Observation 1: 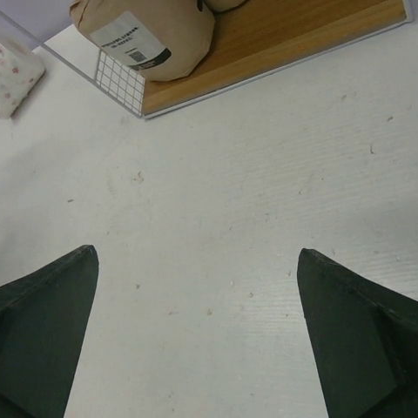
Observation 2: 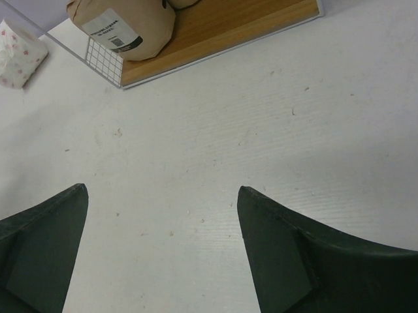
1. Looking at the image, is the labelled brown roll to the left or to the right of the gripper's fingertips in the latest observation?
left
